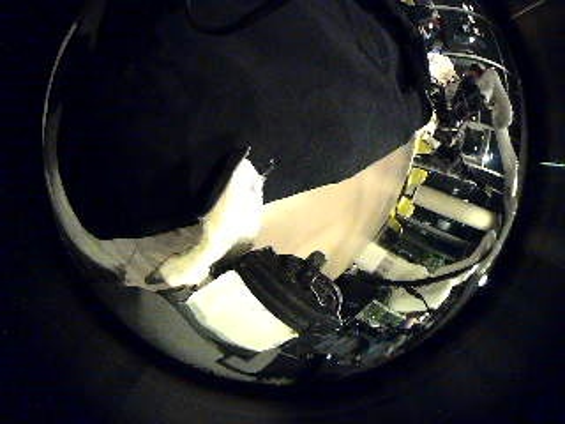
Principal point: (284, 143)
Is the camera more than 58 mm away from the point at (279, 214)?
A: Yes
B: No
A: Yes
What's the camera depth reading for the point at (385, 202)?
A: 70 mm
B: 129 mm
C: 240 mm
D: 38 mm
C: 240 mm
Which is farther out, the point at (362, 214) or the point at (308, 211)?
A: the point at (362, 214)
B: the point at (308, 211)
A: the point at (362, 214)
